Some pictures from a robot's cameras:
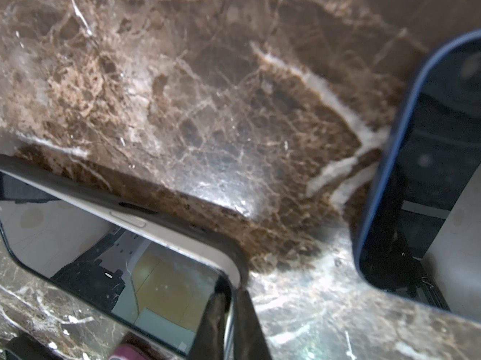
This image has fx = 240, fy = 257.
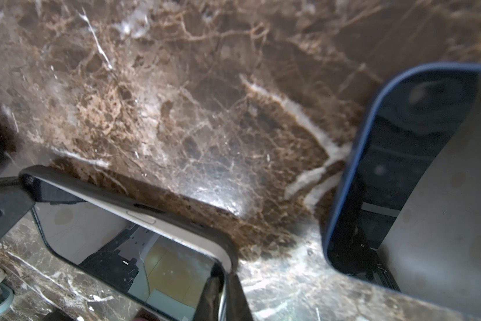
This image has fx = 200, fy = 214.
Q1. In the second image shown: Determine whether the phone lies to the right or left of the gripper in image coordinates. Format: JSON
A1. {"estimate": "right"}

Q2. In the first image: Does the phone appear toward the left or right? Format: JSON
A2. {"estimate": "right"}

